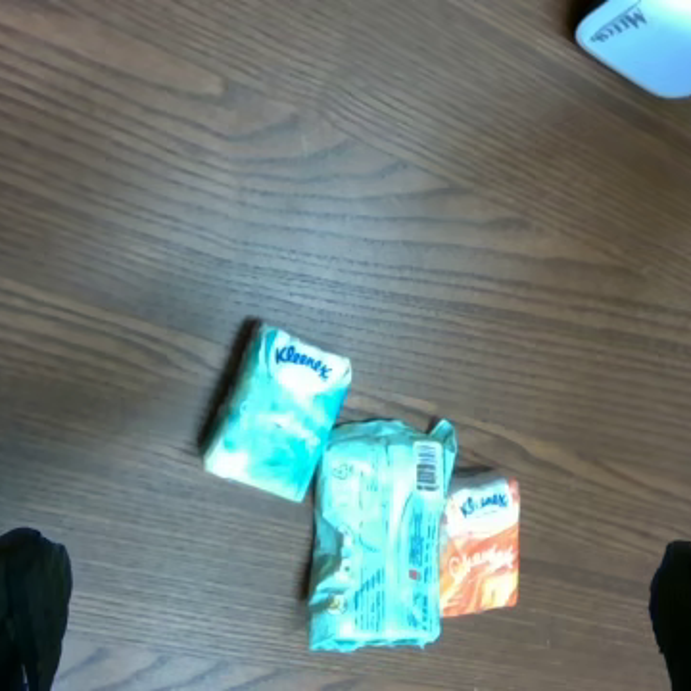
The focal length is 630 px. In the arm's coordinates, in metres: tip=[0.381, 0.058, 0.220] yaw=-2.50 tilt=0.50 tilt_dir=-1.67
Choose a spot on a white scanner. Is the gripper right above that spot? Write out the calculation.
White scanner: at (678, 45)
Where the gripper would land: (193, 371)
Gap right in the image ≈ 0.251 m
Gap up in the image ≈ 0.173 m
Image right, in the arm's axes = (cos(yaw), sin(yaw)) = (cos(-2.50), sin(-2.50)) = (-0.801, -0.598)
Image up, in the arm's axes = (-sin(yaw), cos(yaw)) = (0.598, -0.801)
Move = gap right × image right + gap up × image up = 0.251 × (-0.801, -0.598) + 0.173 × (0.598, -0.801) = (-0.098, -0.289) m
Goal = tip + move = (0.381, 0.058) + (-0.098, -0.289) = (0.283, -0.231) m
Length of the move = √((-0.098)² + (-0.289)²) = 0.305 m
Lined up (within 0.02 m)? 0.305 ≥ 0.02, so no
